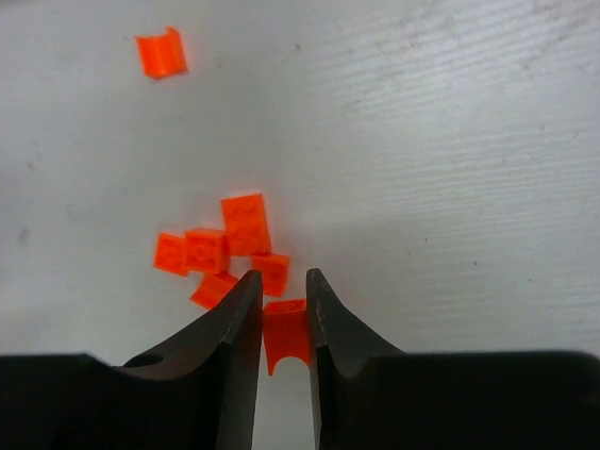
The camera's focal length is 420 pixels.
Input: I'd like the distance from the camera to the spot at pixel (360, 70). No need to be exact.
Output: roughly 0.16 m
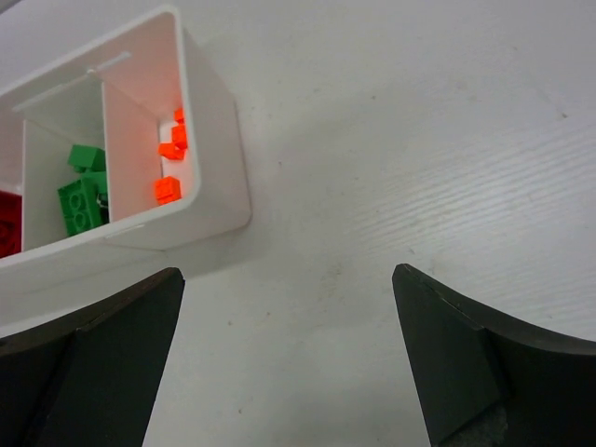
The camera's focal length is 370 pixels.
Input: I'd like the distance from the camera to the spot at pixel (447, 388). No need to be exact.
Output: roughly 0.10 m
